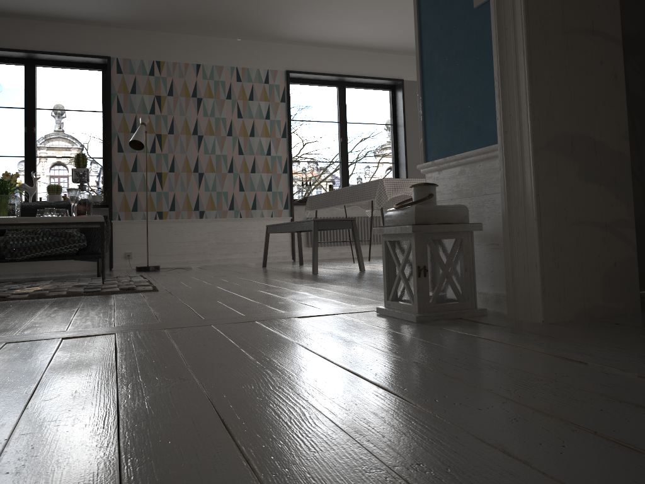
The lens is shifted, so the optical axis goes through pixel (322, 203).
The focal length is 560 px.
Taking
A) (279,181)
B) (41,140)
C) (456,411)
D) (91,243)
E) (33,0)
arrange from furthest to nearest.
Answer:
(41,140) > (279,181) > (33,0) > (91,243) > (456,411)

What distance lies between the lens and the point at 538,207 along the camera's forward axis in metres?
1.77

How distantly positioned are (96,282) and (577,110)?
12.2ft

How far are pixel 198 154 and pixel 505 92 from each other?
19.0ft

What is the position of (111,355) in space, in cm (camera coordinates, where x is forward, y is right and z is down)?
(149, -57, 41)

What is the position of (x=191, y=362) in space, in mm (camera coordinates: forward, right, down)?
(1357, -318, 386)

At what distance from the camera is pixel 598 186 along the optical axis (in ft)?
6.10

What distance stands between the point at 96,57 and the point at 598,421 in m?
7.09

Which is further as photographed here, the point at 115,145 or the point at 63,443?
the point at 115,145

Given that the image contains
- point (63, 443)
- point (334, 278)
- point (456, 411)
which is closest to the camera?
point (63, 443)

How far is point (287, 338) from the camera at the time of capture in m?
1.64

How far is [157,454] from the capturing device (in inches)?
30.2

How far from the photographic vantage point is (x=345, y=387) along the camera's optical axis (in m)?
1.08

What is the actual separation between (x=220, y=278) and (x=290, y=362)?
3.19 m

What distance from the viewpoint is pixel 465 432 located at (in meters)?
0.82

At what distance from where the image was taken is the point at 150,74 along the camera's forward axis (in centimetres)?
706

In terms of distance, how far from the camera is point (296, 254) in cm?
786

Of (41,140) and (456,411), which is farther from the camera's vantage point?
(41,140)

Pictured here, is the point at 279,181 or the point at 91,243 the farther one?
the point at 279,181

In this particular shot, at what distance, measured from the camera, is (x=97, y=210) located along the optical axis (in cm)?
699

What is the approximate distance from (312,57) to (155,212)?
120 inches

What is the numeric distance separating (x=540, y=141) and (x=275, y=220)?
5.87 meters

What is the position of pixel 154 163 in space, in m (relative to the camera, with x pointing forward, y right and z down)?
(7.00, -2.11, -0.51)
